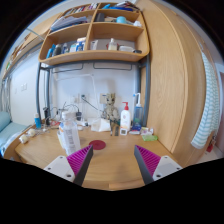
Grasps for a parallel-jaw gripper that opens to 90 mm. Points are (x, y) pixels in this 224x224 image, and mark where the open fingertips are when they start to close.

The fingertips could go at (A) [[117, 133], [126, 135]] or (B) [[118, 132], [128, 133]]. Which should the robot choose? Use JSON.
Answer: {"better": "B", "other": "slips"}

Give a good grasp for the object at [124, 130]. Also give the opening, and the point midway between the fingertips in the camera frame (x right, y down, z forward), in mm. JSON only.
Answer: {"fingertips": [[117, 131], [130, 134]], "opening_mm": 87, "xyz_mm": [69, 137, 542]}

